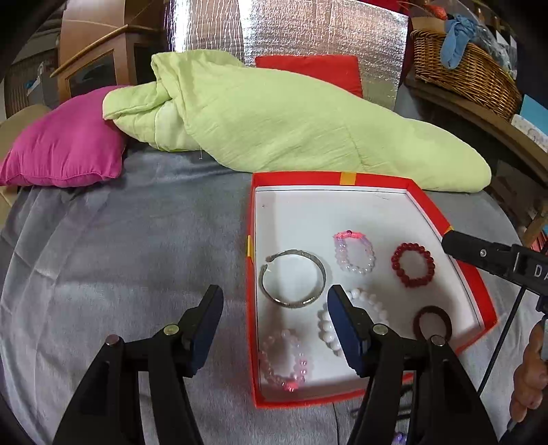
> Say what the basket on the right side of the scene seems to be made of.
It seems to be made of woven wicker.
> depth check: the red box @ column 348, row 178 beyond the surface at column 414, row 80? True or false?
false
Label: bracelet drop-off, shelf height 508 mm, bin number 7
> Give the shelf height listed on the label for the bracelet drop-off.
508 mm
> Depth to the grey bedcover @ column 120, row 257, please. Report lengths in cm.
21.5
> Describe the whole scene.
A shallow white tray with a red rim sits on a grey cloth-covered surface and holds several bracelets, with black gripper fingers in the foreground. Behind it are a pale green blanket, a bright pink pillow and a shiny silver sheet. A wicker basket full of items stands on a wooden surface at the right.
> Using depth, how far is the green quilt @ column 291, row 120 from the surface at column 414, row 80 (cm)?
82.8
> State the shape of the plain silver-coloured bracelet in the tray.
A round ring
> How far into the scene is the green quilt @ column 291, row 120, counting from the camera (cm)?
28.1
